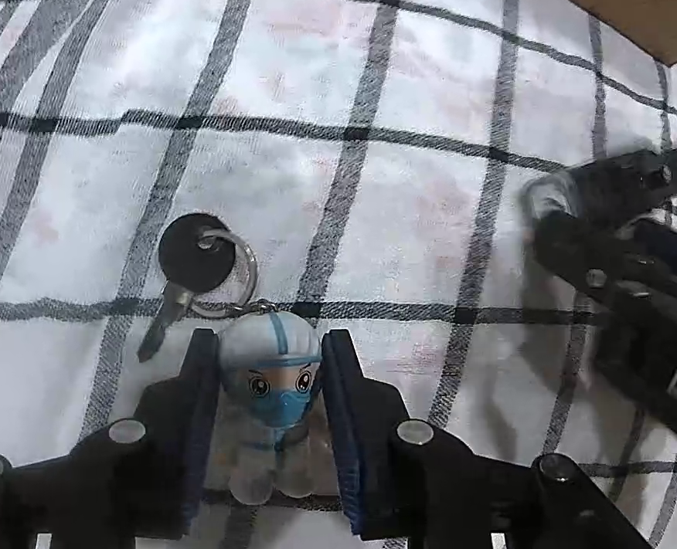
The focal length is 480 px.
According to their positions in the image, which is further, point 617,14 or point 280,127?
point 617,14

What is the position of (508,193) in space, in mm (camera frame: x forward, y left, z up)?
(160, -61, 27)

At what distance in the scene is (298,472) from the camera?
0.387 feet

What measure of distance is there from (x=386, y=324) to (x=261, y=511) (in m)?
0.067

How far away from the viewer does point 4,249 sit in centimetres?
11.4

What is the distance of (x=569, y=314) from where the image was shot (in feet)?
0.531

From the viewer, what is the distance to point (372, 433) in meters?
0.085

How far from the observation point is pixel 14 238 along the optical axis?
0.115 m

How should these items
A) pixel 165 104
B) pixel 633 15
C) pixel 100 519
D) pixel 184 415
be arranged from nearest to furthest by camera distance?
pixel 100 519 → pixel 184 415 → pixel 165 104 → pixel 633 15

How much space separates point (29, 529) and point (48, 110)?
11.7 cm

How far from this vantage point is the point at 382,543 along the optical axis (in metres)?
0.136

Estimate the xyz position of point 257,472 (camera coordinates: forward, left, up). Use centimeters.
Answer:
(11.8, 2.0, -5.3)

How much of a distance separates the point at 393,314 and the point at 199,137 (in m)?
0.079

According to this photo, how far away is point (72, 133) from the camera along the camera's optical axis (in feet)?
0.398

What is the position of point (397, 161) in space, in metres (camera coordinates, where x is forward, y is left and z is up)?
(0.150, -0.020, 0.036)

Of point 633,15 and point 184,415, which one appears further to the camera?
point 633,15

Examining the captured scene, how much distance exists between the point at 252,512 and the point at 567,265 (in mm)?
114

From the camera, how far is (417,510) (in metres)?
0.069

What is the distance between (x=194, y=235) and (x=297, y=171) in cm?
3.7

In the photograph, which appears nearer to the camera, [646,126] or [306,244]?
[306,244]

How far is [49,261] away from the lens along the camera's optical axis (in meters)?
0.118

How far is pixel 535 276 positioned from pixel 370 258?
0.063 metres

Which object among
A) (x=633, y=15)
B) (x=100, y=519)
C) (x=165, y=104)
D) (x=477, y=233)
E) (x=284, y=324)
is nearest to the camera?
(x=100, y=519)
